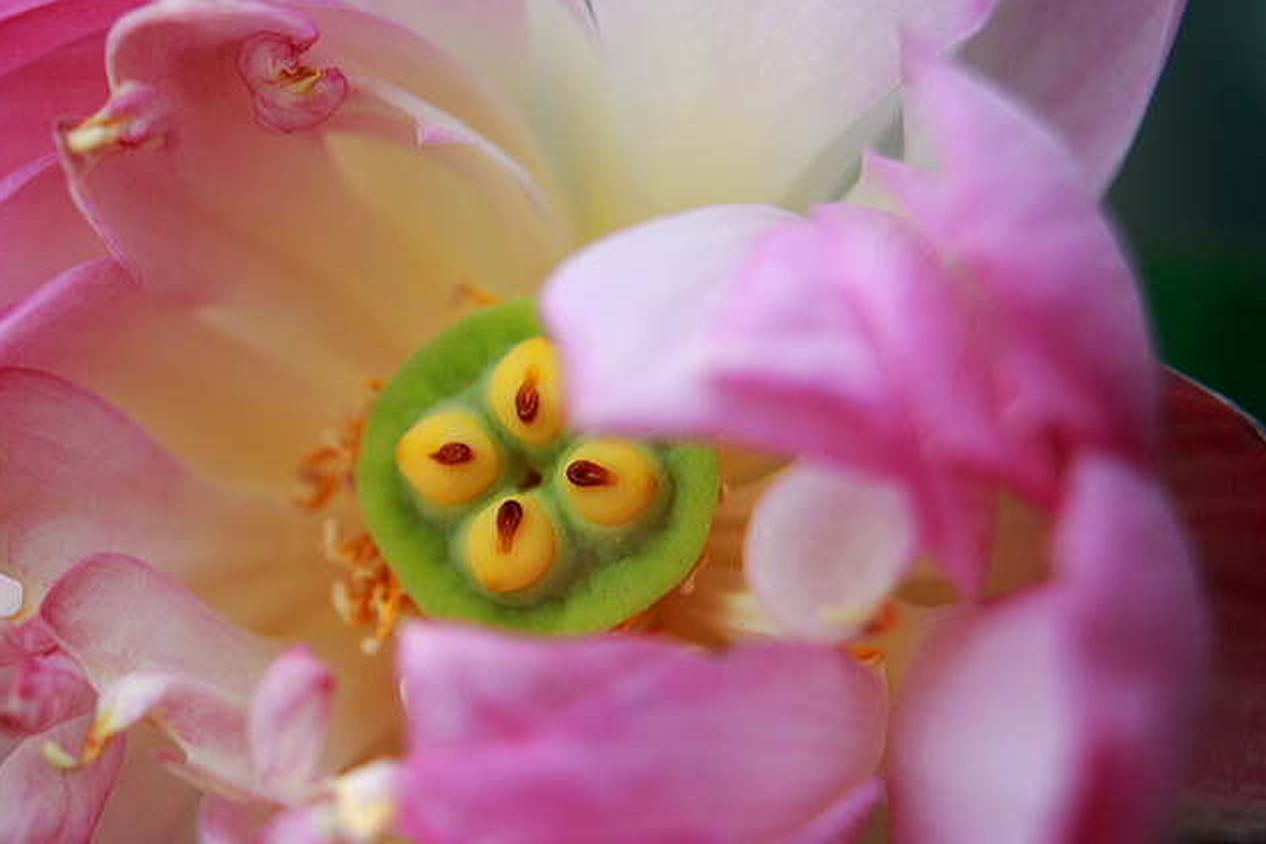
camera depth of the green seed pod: 8 inches
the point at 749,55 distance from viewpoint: 7 inches
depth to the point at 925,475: 6 inches
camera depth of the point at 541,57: 8 inches
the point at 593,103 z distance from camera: 8 inches
